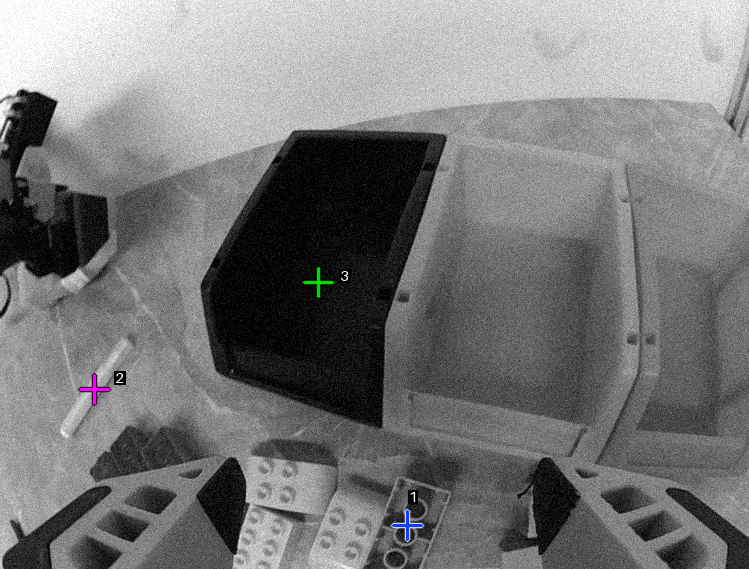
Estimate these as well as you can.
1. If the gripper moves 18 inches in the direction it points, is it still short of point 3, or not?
No
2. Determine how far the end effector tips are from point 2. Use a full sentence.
The separation between the fingertips and point 2 measures 13.3 inches.
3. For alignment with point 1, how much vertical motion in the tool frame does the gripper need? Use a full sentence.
The up/down offset of point 1 from the tool axis, in the tool frame, is 4.5 inches down.
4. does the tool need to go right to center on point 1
Yes
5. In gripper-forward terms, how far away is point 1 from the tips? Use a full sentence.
The approach-axis offset between the TCP and point 1 is 1.8 inches.
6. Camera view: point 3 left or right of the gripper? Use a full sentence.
The lateral correction needed for point 3 is to the left.
